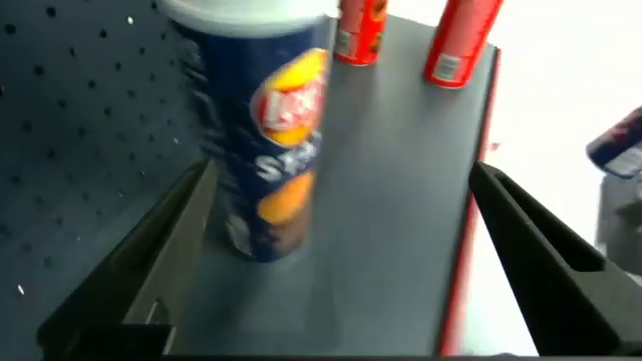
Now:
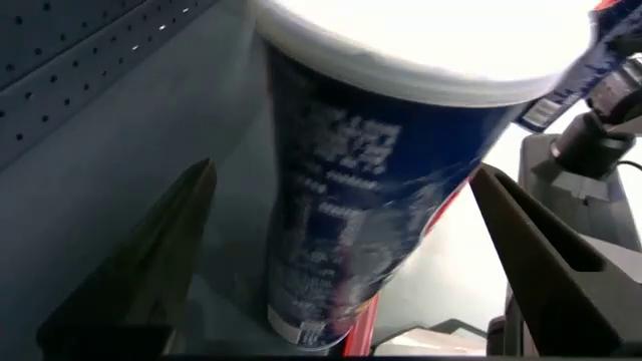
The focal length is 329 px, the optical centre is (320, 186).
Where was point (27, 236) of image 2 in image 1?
hidden
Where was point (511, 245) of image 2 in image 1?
on the gripper
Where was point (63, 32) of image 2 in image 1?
[181, 81]
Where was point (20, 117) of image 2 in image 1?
[144, 157]
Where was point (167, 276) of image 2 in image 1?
on the gripper
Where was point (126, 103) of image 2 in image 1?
hidden
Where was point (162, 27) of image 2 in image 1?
hidden
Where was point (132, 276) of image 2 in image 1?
on the gripper
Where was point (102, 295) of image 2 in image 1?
on the gripper
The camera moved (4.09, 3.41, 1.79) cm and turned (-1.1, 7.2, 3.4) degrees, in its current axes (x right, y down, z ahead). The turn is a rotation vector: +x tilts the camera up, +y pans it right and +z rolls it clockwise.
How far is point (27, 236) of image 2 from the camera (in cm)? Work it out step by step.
Same point in image 1: hidden, so can't triangulate
Estimated depth ≈ 23.7 cm
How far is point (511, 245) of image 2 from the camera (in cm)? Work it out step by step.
Same point in image 1: it moves with the camera, so can't triangulate
Estimated depth ≈ 9.9 cm
